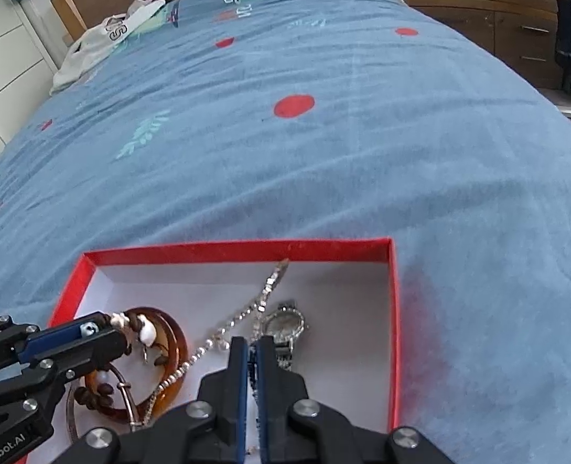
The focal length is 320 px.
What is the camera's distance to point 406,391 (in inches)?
4.89

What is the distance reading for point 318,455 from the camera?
6.1 cm

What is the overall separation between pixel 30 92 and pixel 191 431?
201.0 centimetres

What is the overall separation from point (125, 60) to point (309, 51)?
28.27 inches

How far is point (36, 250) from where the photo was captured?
27.5 centimetres

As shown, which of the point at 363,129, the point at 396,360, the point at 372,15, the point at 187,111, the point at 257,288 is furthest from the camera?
the point at 372,15

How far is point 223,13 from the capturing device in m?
0.836

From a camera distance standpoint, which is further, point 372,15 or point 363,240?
point 372,15

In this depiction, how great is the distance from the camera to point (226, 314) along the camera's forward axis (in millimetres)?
181

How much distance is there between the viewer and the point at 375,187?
0.208 meters

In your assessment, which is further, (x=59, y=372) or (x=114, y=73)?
(x=114, y=73)

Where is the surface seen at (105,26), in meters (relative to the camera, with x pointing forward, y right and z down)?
(1.011, -0.725, -0.906)

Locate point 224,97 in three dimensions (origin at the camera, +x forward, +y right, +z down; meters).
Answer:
(0.381, -0.073, -0.172)

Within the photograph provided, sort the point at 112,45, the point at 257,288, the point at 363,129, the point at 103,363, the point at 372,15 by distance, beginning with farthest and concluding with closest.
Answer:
the point at 112,45 → the point at 372,15 → the point at 363,129 → the point at 257,288 → the point at 103,363

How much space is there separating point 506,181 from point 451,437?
0.165 m

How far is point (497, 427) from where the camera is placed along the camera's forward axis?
98mm

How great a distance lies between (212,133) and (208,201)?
0.367ft

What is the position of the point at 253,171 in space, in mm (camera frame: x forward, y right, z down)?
(256, -25, -48)

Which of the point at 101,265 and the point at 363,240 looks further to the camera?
the point at 101,265

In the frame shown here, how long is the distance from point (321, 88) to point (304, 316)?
0.265m

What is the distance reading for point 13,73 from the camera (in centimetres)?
111.6

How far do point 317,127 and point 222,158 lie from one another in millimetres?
90

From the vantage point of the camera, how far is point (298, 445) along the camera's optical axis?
6.6cm
